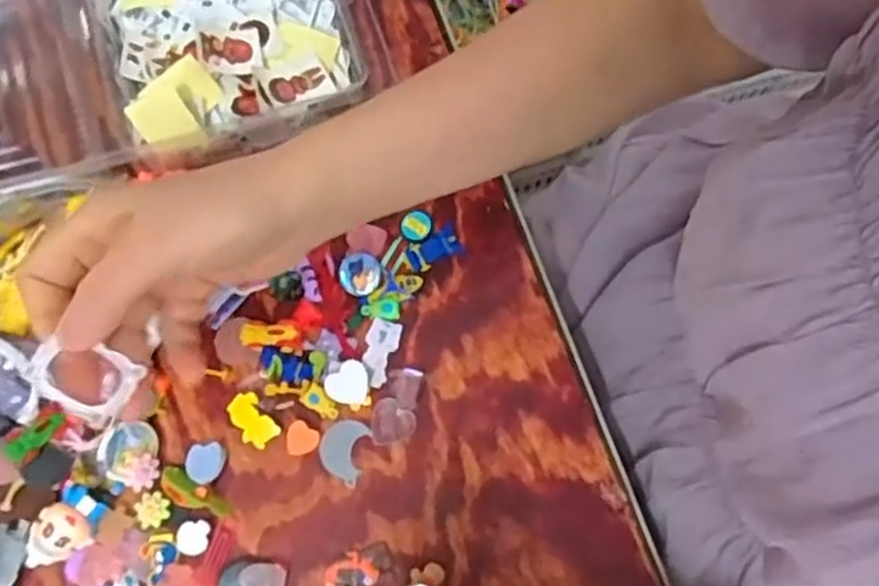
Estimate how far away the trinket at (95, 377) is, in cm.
33.3
